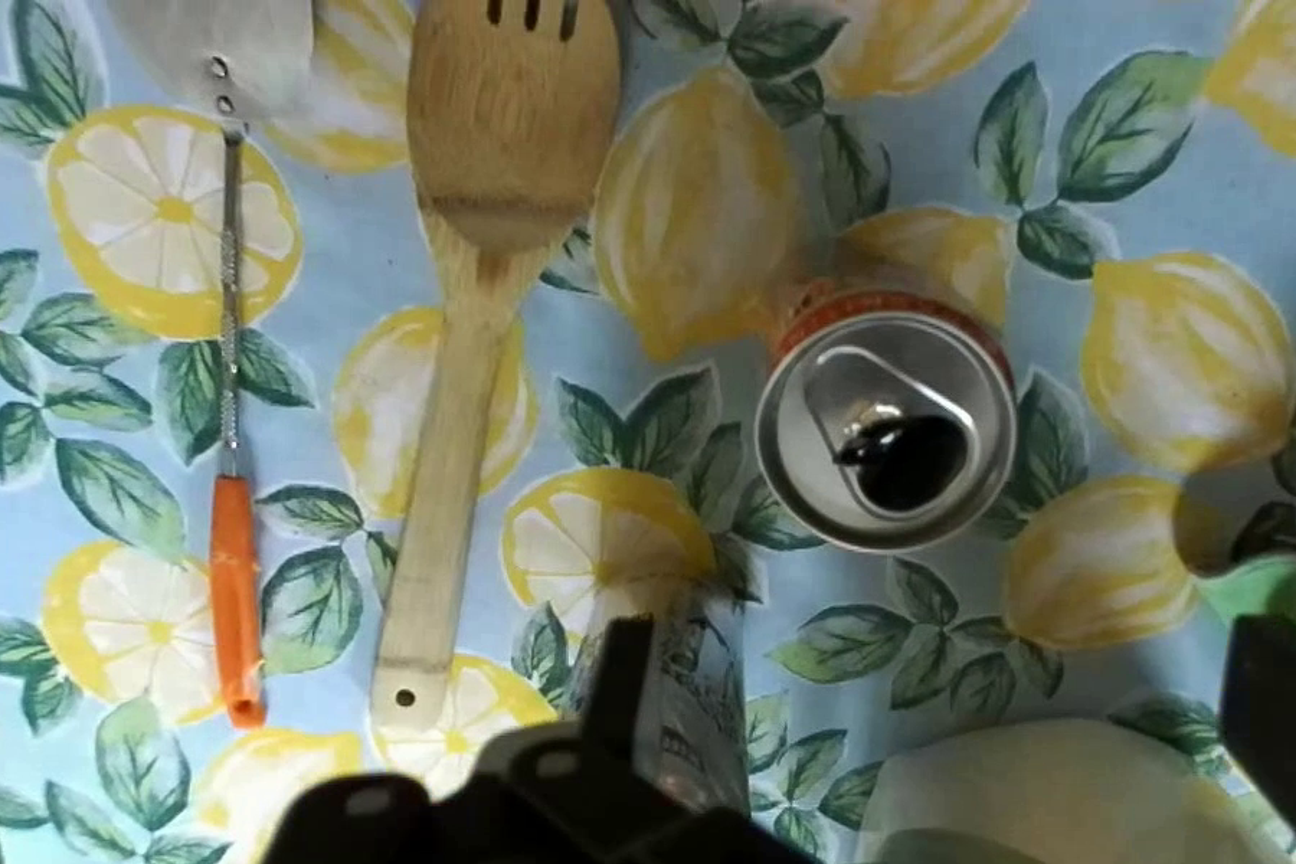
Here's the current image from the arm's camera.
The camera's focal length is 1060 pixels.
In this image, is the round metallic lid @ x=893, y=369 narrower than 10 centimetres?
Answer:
Yes
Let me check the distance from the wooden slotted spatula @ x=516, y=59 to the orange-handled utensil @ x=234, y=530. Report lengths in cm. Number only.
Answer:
19.0
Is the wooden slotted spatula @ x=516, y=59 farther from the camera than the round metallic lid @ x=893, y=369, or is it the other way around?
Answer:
wooden slotted spatula
